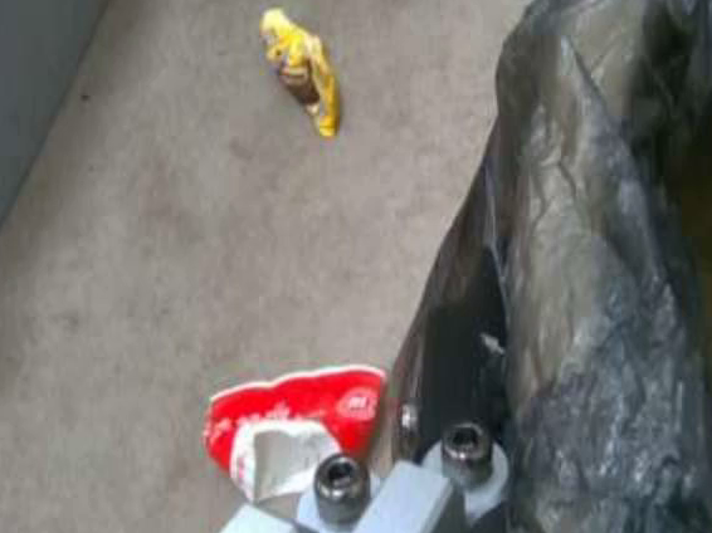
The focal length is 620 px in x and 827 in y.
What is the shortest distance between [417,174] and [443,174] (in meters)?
0.030

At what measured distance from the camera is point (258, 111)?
2.594 feet

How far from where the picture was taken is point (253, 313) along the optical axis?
0.638 m

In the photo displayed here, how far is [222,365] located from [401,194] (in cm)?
23.5

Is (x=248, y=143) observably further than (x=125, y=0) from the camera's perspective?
No

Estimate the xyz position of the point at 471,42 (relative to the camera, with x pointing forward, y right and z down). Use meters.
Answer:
(0.795, 0.152, -0.220)

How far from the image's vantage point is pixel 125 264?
69.5 centimetres

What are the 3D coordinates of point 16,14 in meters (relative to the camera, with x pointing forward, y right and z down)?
(0.756, -0.381, -0.214)

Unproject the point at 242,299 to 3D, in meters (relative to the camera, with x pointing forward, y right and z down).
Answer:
(0.649, -0.114, 0.026)

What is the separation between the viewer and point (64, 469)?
58.6 centimetres

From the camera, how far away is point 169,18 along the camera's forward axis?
91.5 centimetres

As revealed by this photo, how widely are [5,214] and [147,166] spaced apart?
6.33 inches

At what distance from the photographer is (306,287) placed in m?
0.644

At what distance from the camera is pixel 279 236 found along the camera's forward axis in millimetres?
682

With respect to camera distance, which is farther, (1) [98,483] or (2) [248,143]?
(2) [248,143]

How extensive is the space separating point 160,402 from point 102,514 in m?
0.087

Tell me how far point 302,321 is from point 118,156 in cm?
31.3

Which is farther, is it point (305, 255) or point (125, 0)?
point (125, 0)

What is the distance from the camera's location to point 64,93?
85.3cm

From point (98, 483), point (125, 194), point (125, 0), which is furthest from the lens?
point (125, 0)

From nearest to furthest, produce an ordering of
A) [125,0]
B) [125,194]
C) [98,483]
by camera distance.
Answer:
1. [98,483]
2. [125,194]
3. [125,0]

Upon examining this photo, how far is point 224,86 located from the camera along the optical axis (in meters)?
0.822

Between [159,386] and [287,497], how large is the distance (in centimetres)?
16.4
